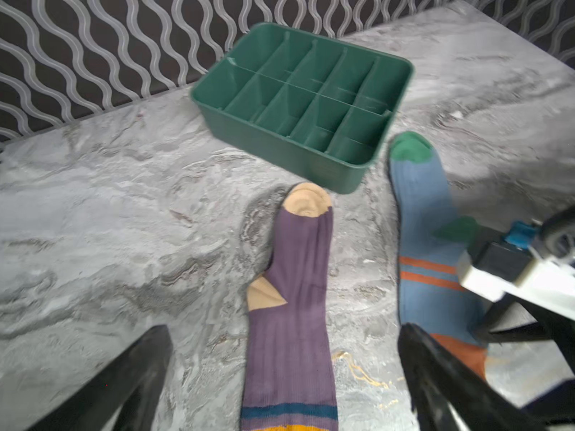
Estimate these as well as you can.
Q: Where should a robot be, right or left of the blue sock @ (438, 306), to push it away from the side edge of the picture it's nearest?
A: Right
Q: Sliding the blue sock @ (438, 306) straight sideways in the image until it meets the purple sock @ (290, 398), which direction would it travel: right or left?
A: Left
